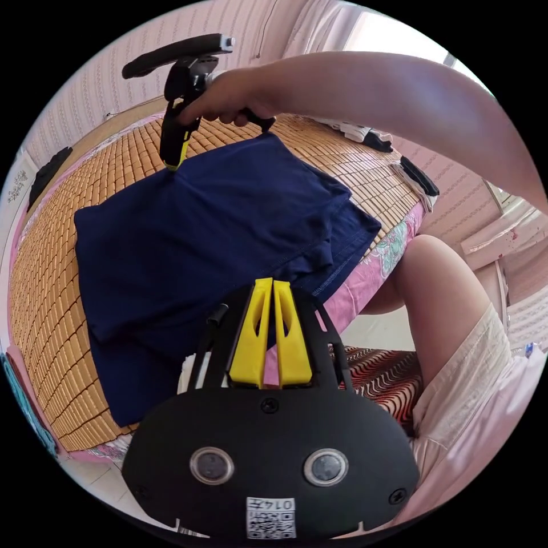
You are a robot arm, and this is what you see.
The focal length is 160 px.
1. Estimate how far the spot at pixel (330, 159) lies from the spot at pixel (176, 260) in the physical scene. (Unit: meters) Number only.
0.455
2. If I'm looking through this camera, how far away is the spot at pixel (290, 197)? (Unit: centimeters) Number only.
27.2
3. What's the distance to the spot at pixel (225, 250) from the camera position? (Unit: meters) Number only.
0.217
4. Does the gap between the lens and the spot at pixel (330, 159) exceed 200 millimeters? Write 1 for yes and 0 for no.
1
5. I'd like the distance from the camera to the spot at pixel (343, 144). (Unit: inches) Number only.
17.0
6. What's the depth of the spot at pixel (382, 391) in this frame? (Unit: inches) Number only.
9.6
